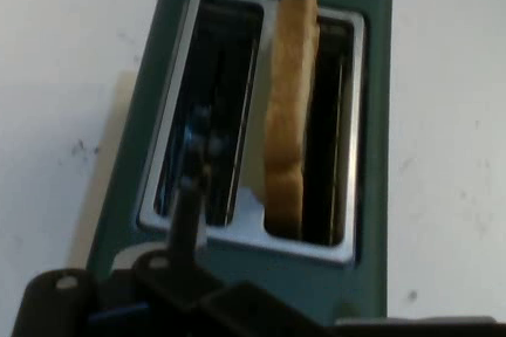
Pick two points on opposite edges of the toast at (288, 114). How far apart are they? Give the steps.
Real size ≈ 1.6 cm
Edges: (266, 112), (307, 116)
Size in pixels = √((307 − 266)² + (116 − 112)²) = 41 px
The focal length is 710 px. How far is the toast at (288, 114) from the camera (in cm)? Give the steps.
Depth = focal length × real size / size in pixels = 710 × 1.6 / 41 = 27.7 cm
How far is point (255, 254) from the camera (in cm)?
29.3
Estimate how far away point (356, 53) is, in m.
0.356
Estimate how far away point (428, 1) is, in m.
0.608
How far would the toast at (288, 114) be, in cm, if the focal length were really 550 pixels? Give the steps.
Depth = focal length × real size / size in pixels = 550 × 1.6 / 41 = 21.5 cm
